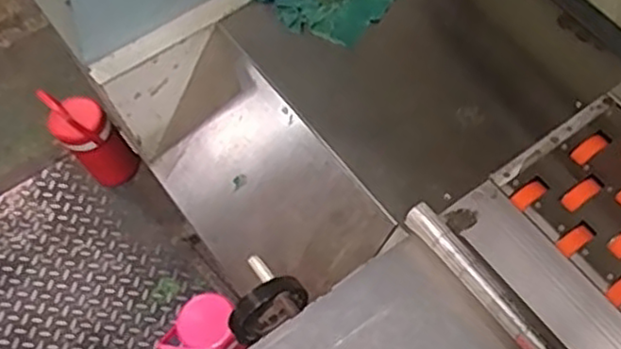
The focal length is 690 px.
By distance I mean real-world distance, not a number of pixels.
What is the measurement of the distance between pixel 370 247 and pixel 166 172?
509mm

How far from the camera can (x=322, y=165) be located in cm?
110.7

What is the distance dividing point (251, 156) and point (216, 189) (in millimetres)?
115

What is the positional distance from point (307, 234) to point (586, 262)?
0.442 metres

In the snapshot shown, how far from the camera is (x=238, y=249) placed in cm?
125.7

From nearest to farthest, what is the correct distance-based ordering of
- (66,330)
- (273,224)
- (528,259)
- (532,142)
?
1. (528,259)
2. (532,142)
3. (273,224)
4. (66,330)

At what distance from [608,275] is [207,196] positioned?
2.394 feet

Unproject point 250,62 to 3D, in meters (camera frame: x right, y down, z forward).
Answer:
(-0.096, -0.187, 1.205)

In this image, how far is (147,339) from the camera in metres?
1.615

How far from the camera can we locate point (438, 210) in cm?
100.3

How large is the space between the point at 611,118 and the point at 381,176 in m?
0.383

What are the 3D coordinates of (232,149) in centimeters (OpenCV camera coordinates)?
(-13.0, -4.2, 124.3)

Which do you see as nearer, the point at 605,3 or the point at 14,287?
the point at 605,3

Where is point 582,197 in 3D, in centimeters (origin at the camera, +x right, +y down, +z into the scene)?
(40.9, 3.4, 98.7)

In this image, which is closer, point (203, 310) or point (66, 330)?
point (203, 310)

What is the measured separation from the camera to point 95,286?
1711 millimetres

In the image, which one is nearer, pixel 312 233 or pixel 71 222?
pixel 312 233

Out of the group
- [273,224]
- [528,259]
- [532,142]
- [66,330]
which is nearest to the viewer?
[528,259]

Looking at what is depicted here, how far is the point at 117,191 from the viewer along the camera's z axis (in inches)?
72.96

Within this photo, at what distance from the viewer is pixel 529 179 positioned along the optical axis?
1013mm

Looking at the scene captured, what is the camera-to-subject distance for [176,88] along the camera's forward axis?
1.310 meters

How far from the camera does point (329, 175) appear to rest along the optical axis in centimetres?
108.9

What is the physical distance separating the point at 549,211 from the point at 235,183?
552 mm
